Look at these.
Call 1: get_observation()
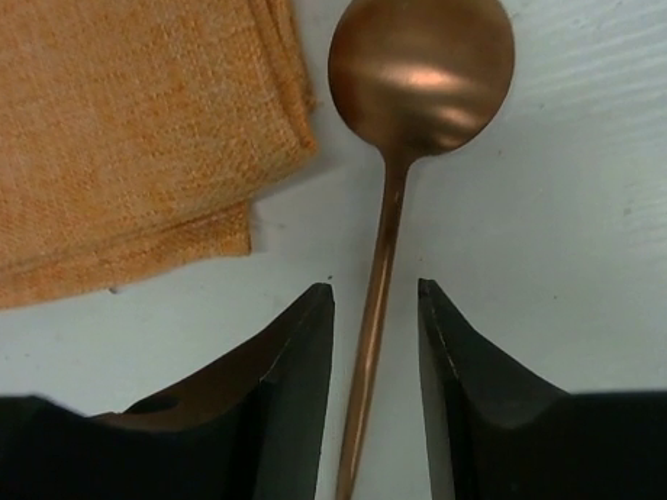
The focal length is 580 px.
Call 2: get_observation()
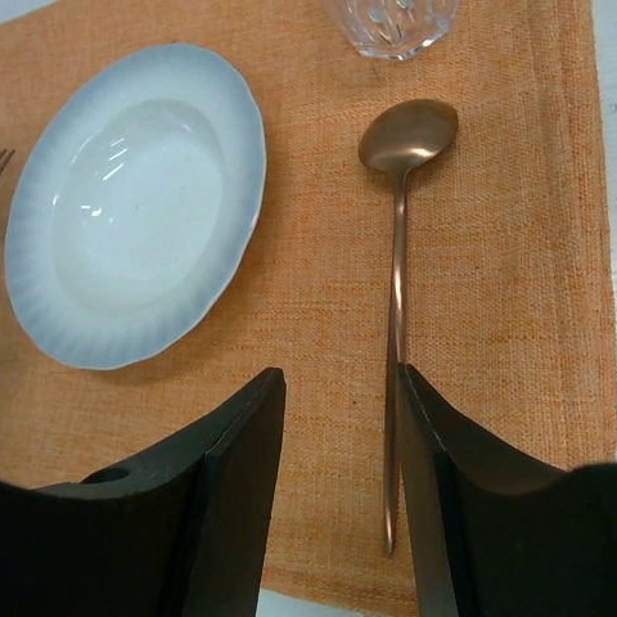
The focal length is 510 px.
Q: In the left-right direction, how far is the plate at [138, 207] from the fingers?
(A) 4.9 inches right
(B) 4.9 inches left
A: B
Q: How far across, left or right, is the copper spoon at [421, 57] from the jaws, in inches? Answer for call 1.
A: 0.5 inches right
